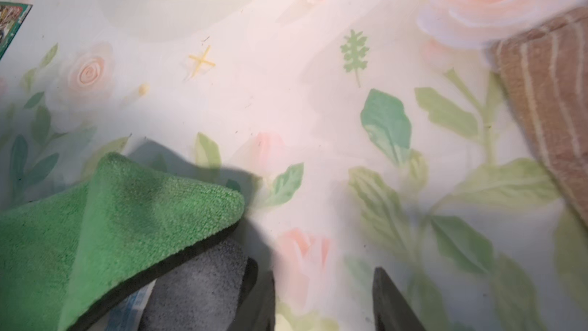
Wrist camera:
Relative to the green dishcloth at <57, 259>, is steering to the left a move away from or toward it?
toward

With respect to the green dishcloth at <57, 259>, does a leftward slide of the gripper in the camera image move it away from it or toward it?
toward it

